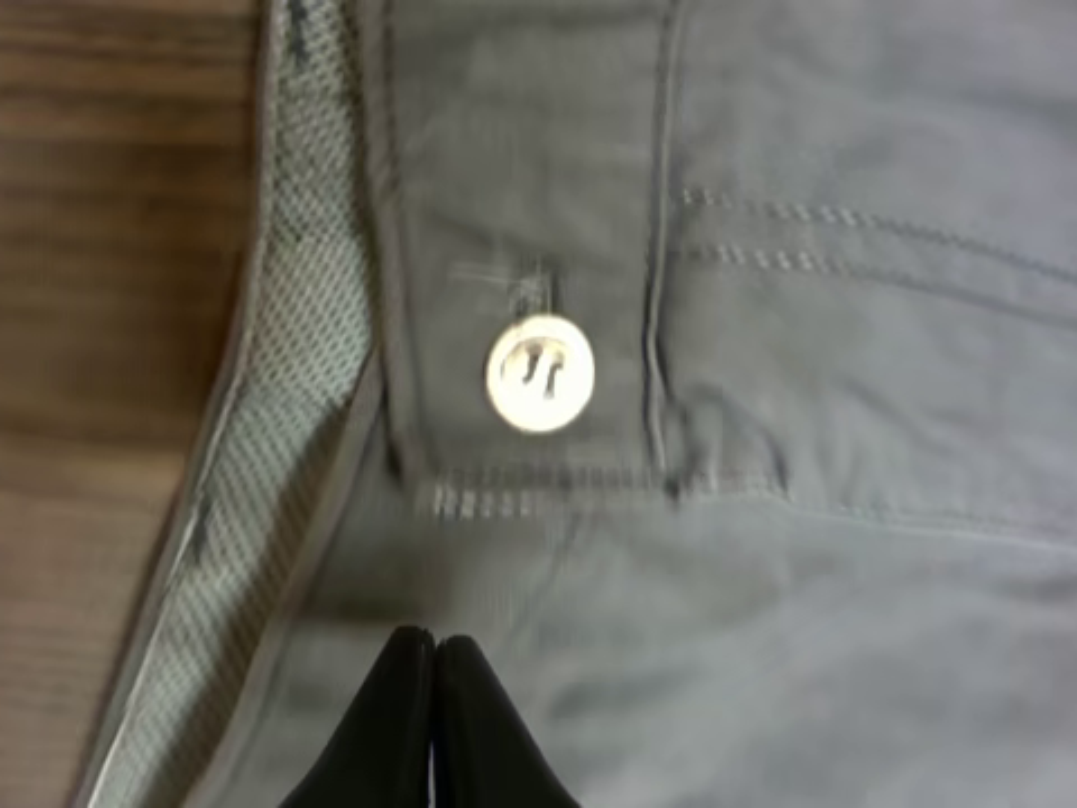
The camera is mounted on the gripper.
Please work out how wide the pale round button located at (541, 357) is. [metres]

0.017 metres, roughly.

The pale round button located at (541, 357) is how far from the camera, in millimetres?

Looks like 110 millimetres.

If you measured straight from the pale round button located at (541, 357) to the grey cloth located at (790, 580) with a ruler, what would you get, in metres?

That's roughly 0.061 metres.

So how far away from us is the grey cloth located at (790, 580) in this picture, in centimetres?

About 12.6 centimetres from the camera.

